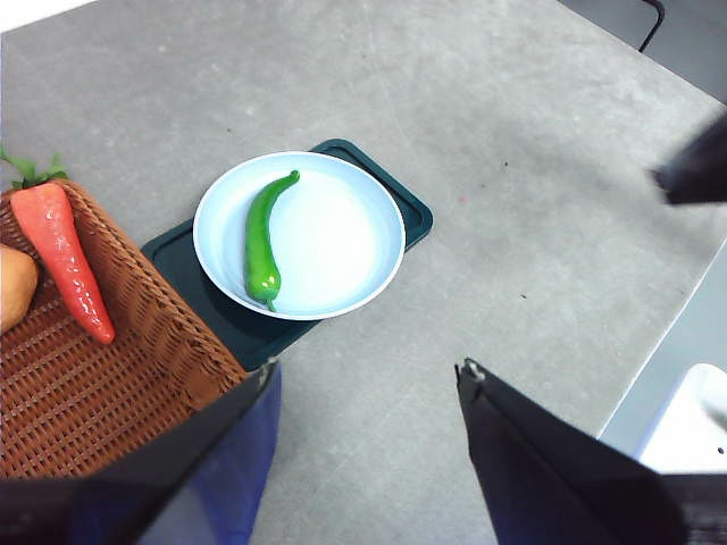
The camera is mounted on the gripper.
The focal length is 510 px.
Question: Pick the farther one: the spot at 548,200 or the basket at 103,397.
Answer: The more distant is the spot at 548,200.

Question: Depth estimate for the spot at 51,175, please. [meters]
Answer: Somewhere near 0.498 m.

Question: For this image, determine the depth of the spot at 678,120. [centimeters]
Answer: The depth is 73.1 cm.

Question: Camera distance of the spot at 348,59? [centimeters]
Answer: Roughly 69.0 cm from the viewpoint.

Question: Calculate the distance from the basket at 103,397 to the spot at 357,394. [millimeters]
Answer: Roughly 198 mm in a straight line.

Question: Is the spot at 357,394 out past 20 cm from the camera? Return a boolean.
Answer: true

